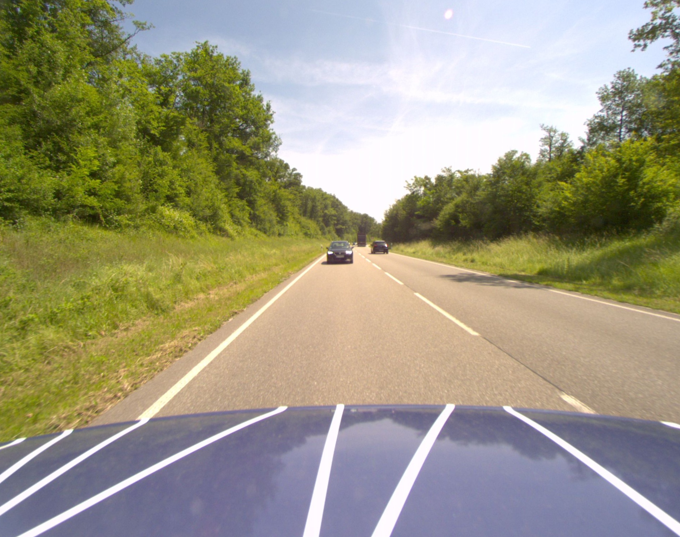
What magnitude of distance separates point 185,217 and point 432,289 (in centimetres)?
1766

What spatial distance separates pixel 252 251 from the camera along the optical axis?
87.8 ft

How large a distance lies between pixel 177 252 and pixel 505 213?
23309 mm

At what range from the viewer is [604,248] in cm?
1529

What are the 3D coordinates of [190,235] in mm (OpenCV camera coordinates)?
(-9089, -2063, 19758)

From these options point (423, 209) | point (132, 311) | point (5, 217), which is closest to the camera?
point (132, 311)

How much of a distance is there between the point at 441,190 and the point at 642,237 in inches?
1484

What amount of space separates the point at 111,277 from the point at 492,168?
2685cm

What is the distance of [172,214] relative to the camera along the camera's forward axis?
19106 mm

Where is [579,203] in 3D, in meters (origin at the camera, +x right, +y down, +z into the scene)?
(13.38, -3.65, 17.93)

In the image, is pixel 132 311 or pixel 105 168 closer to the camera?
pixel 132 311

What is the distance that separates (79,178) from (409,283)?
1261cm

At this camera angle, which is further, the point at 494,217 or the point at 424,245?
the point at 424,245

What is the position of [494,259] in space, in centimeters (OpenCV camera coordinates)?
(904, -53, 1900)

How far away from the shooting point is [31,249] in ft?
29.2

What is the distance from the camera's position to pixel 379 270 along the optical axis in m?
17.2

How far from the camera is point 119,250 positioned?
12318 mm

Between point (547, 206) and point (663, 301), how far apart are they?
550 inches

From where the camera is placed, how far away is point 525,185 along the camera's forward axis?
24832mm

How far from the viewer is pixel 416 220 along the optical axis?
52.1m

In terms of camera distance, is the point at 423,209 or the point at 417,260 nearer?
the point at 417,260

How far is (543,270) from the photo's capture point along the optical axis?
1379cm

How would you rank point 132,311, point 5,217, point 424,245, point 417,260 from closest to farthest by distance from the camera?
1. point 132,311
2. point 5,217
3. point 417,260
4. point 424,245
